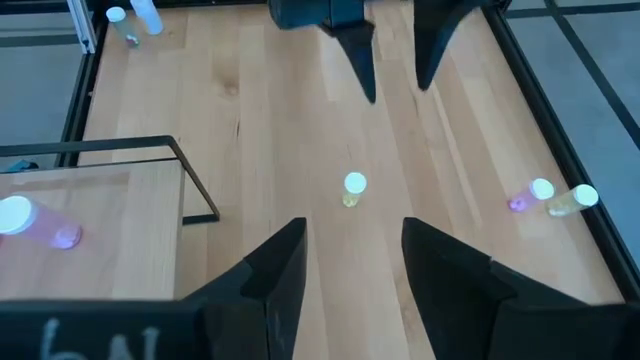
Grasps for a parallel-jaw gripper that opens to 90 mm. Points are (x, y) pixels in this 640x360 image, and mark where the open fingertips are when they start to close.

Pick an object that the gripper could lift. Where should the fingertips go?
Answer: [[335, 191], [369, 191]]

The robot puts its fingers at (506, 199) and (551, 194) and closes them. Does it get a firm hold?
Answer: Yes

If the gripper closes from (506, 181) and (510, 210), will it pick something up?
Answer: No

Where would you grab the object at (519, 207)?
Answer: [[516, 182], [540, 211]]

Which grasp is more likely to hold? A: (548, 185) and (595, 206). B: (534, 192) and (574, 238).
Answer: A

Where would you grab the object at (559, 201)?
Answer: [[557, 187], [582, 218]]

